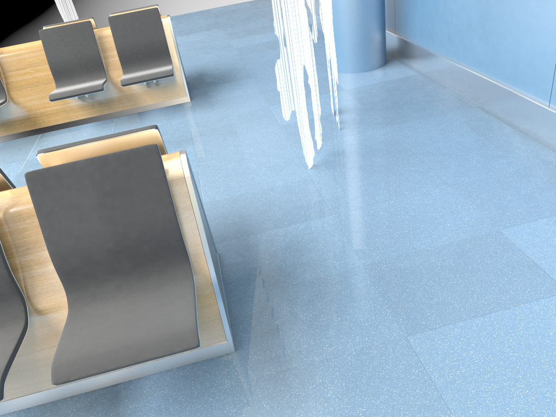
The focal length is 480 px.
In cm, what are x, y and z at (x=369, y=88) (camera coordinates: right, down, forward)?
(85, -112, 449)

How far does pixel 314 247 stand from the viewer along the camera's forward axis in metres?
2.59

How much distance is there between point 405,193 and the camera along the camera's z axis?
2906 mm

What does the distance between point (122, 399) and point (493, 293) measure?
5.36ft

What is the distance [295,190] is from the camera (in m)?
3.12

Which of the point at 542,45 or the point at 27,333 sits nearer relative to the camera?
the point at 27,333

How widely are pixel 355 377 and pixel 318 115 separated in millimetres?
1966

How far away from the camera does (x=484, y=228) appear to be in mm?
2513

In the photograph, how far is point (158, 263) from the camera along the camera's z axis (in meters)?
1.90

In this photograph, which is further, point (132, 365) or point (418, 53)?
point (418, 53)

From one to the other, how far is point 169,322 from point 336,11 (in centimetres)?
388

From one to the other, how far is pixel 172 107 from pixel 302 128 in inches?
85.3

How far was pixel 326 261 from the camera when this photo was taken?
2474mm

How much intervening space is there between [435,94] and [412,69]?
738 mm

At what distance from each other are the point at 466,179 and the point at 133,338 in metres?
2.17

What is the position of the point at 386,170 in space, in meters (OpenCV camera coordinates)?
(0.72, -0.25, 3.16)

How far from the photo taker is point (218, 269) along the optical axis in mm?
2385

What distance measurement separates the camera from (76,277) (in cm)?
186

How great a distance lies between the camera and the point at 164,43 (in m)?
4.73

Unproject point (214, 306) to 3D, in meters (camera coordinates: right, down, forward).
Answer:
(-0.27, 0.41, 2.01)

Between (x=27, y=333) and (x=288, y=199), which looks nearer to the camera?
(x=27, y=333)

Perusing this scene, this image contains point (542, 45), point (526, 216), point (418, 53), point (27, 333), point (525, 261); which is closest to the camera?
point (27, 333)

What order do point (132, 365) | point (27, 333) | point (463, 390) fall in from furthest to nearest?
point (27, 333) → point (463, 390) → point (132, 365)
